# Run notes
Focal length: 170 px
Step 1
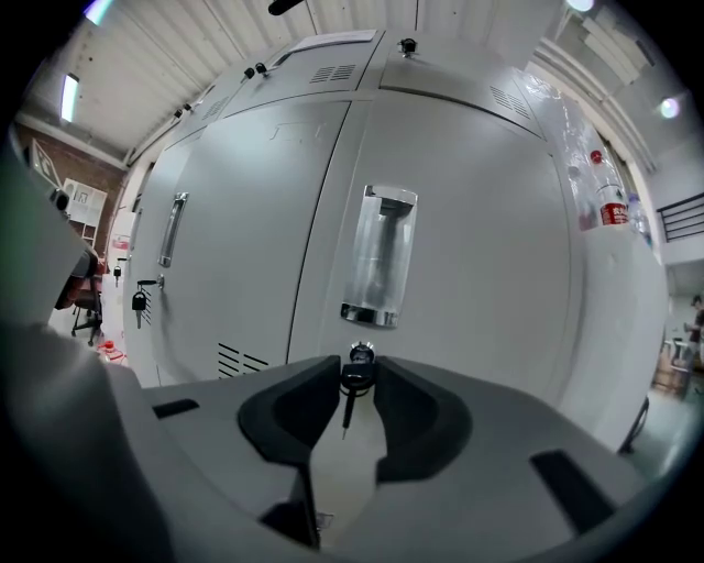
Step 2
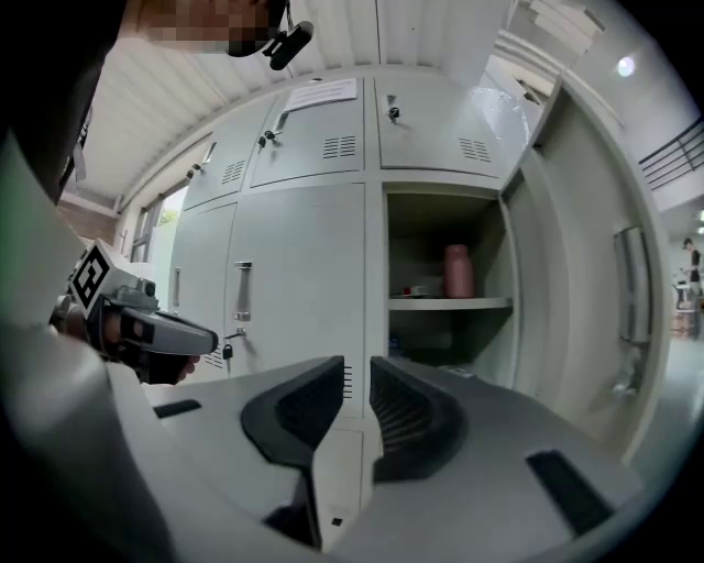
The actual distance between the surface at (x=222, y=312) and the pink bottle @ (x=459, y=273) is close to 21.7 inches.
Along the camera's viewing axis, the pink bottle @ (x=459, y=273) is 14.7 inches out.
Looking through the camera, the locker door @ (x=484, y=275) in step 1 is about 4.8 inches away.
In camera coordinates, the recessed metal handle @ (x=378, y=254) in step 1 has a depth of 5.2 inches.
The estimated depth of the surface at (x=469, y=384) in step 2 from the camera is 2.6 inches.
